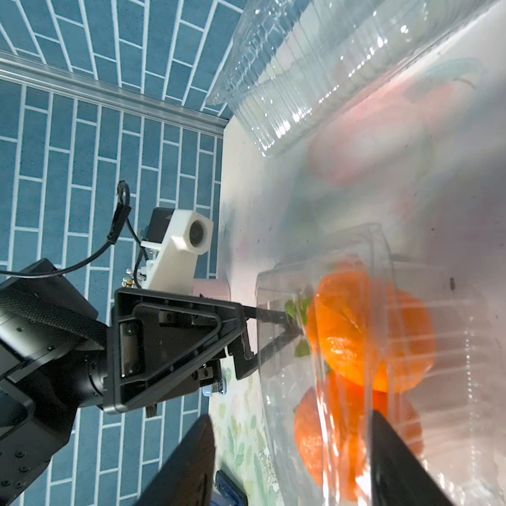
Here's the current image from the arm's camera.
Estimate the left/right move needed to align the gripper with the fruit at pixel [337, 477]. right by 22 millimeters
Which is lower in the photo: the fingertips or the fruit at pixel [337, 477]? the fruit at pixel [337, 477]
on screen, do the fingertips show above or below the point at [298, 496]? above
